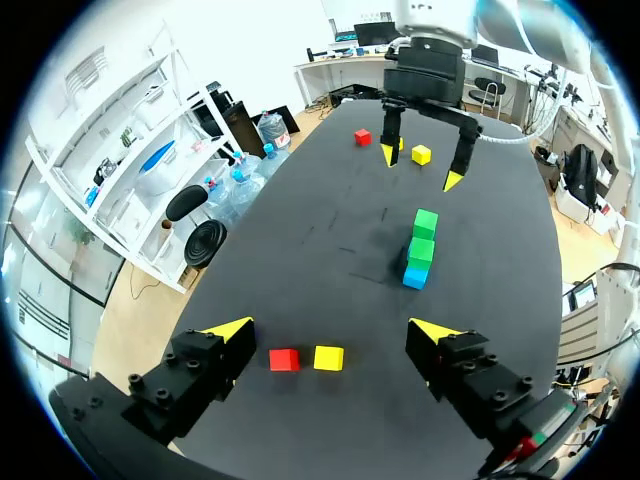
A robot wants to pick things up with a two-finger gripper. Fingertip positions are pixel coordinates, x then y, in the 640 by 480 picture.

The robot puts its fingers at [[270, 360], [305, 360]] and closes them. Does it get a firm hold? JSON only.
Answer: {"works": true}

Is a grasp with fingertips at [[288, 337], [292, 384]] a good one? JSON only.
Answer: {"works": true}

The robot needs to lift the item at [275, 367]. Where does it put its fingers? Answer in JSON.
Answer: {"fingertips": [[272, 379], [304, 342]]}

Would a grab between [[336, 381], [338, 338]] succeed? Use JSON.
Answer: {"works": true}

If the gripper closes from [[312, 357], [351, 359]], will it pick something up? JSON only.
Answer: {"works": true}

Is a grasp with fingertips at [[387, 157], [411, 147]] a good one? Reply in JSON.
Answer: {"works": false, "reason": "misses"}

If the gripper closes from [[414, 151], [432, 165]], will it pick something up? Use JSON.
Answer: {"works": true}

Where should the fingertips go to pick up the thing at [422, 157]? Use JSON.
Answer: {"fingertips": [[409, 164], [432, 154]]}

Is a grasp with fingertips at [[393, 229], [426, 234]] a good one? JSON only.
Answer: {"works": false, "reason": "misses"}

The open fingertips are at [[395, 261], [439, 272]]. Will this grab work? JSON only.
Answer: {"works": true}

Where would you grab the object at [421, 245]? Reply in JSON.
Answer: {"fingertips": [[400, 261], [435, 269]]}

